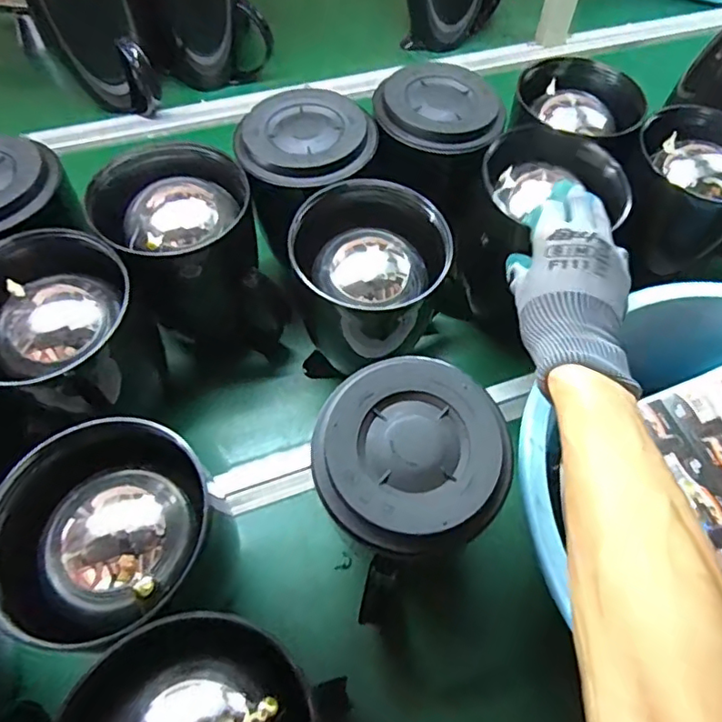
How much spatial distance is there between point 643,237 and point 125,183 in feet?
1.630

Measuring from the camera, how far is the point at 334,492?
0.340 meters

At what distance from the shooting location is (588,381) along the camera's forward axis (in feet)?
1.117

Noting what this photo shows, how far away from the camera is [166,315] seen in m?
0.528

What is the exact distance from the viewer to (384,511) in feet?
1.096

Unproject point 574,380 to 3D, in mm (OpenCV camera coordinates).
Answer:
(134, 12, 348)

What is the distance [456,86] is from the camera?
540mm

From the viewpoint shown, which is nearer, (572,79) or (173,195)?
(173,195)

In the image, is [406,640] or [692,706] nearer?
[692,706]

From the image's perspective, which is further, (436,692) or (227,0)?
(227,0)

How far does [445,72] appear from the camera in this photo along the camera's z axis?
550 millimetres

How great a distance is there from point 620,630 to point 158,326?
0.434 metres

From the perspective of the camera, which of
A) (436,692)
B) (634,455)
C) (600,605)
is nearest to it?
(600,605)

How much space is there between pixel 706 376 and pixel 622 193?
182 mm

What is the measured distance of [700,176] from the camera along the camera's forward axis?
21.08 inches

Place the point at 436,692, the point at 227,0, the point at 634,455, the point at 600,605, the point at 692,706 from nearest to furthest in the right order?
the point at 692,706 < the point at 600,605 < the point at 634,455 < the point at 436,692 < the point at 227,0

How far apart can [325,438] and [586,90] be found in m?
0.468

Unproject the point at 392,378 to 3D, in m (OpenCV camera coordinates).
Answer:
(0.021, 0.011, 0.370)

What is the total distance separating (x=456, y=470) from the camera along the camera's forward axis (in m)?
0.350

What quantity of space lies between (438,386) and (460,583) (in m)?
0.209

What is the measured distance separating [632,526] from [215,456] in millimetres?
437

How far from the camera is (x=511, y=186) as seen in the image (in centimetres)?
49.7

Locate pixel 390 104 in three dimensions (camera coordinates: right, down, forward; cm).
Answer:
(2.9, -23.9, 51.8)
